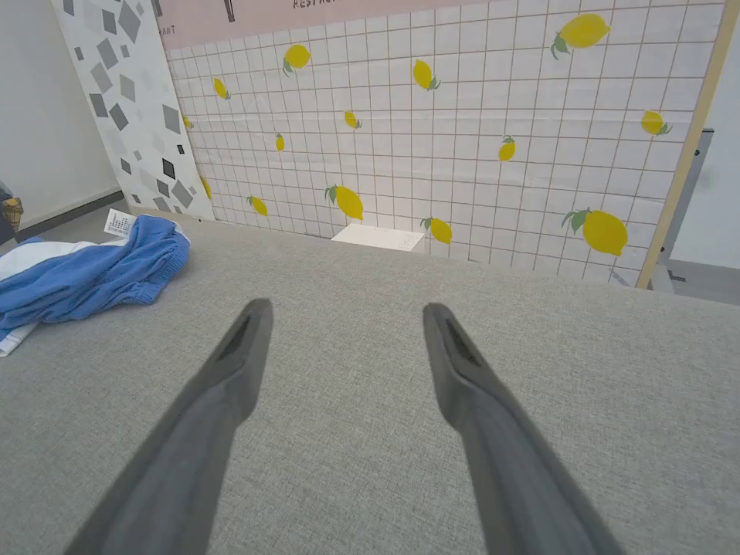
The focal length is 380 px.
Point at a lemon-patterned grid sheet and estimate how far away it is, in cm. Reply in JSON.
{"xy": [482, 116], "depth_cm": 75.4}
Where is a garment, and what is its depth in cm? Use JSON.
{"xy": [52, 282], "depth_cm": 34.9}
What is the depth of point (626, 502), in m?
0.183
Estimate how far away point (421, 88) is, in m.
0.785
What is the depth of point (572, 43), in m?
0.628
